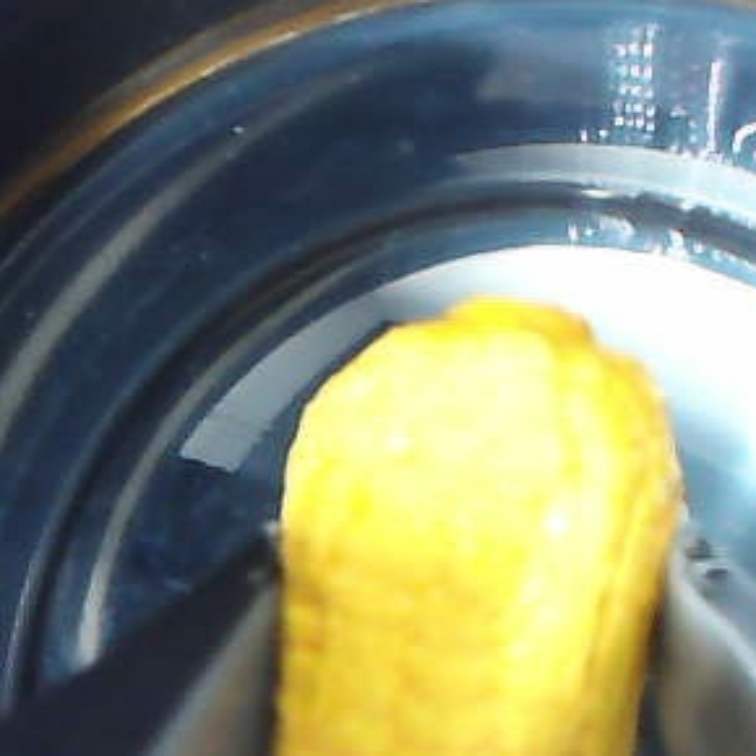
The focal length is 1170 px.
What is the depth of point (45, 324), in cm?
15.3
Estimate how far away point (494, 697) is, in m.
0.101
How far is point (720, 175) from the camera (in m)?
0.157
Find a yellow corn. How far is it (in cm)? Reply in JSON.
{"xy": [483, 501], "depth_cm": 10.5}
